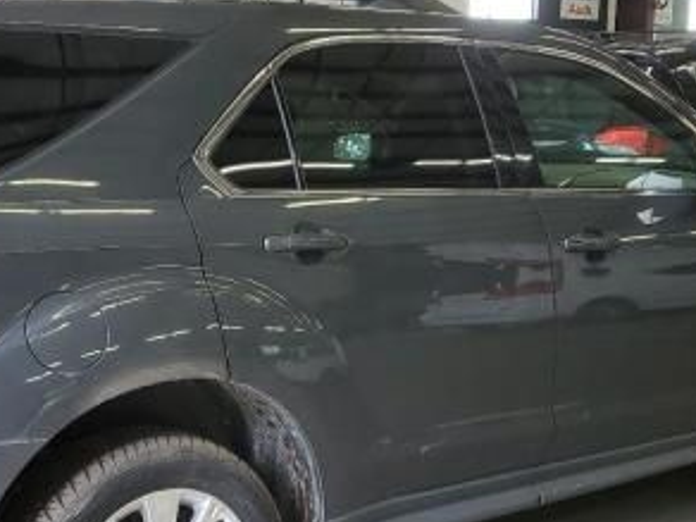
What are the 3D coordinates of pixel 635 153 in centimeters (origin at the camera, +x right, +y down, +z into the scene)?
(80, -30, 328)

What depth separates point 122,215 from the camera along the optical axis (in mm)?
2188

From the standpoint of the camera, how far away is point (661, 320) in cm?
316

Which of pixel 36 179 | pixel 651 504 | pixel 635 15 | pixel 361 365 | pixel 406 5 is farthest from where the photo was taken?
pixel 635 15

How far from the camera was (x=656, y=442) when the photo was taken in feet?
10.6

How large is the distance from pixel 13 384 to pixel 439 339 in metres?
1.04

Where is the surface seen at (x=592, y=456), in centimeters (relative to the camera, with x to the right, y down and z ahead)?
(66, 53, 308)

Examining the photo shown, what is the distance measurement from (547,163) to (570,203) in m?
0.12

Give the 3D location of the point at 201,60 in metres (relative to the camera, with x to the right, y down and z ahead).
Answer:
(-0.31, -0.42, 2.39)

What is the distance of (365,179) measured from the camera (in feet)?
8.49

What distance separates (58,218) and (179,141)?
330 mm

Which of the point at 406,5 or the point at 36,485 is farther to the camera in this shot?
the point at 406,5

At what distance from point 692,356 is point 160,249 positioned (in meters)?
1.73

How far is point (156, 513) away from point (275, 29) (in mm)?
1081

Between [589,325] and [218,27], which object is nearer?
[218,27]

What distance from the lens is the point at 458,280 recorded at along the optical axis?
2686 millimetres

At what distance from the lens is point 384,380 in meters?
2.55

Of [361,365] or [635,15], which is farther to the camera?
[635,15]

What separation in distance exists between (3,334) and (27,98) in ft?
1.55

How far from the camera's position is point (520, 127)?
9.66ft

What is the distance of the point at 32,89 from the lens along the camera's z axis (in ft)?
7.13

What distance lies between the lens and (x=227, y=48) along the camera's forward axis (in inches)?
95.9

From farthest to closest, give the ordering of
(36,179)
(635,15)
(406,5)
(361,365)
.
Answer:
(635,15), (406,5), (361,365), (36,179)
